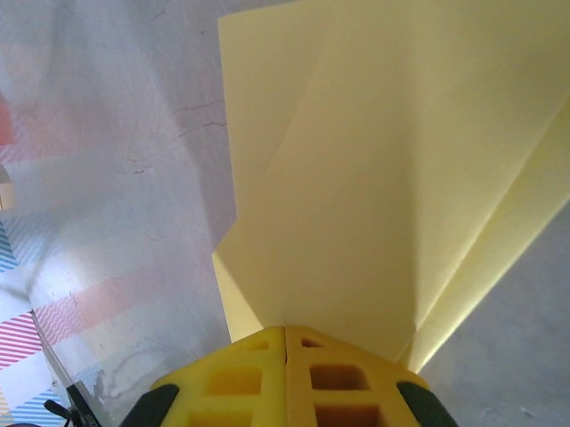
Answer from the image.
From where this photo was taken, how far away is pixel (150, 143), in centimeters? Format: JSON -> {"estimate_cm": 12}
Estimate depth: pixel (297, 350). Measure in centimeters. Format: JSON -> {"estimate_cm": 8}
What's the spatial distance between pixel (56, 342) and pixel (141, 229), in centimeters? Format: JSON -> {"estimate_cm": 44}
Find which of pixel (56, 342) and pixel (199, 122) lies farther from the camera. Format: JSON -> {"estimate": "pixel (56, 342)"}
Pixel (199, 122) and pixel (297, 350): distance, in centimeters? Format: JSON -> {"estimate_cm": 6}
Between pixel (327, 285) and pixel (141, 229), what's closest to the camera? Format: JSON -> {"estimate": "pixel (327, 285)"}
How far are pixel (89, 292) and pixel (327, 285) from each other, in centimeters? Format: JSON -> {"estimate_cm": 23}
Distance of pixel (89, 292) from the lens, in centimeters? Format: JSON -> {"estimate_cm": 25}
